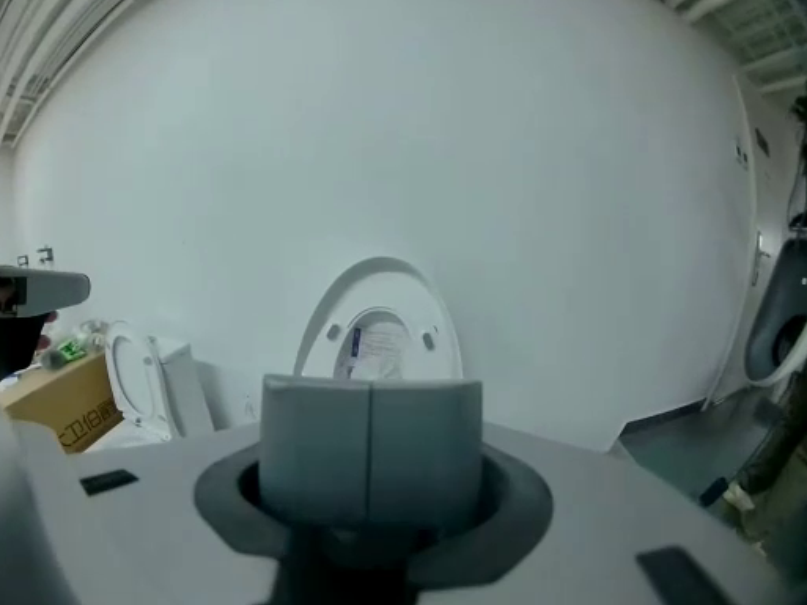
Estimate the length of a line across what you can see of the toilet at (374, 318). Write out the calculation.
Real size ≈ 33.3 cm
Edges: (312, 318), (449, 318)
Size in the image = 449 − 312 = 137 px
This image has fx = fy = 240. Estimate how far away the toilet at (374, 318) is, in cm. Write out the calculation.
Distance = focal length × real size ÷ size in the image = 240 × 33.3 ÷ 137 = 58.3 cm
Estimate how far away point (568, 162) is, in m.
0.525
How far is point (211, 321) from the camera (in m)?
0.746
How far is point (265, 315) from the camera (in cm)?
71.3
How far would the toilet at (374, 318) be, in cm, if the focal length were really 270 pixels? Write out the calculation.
Distance = focal length × real size ÷ size in the image = 270 × 33.3 ÷ 137 = 65.6 cm
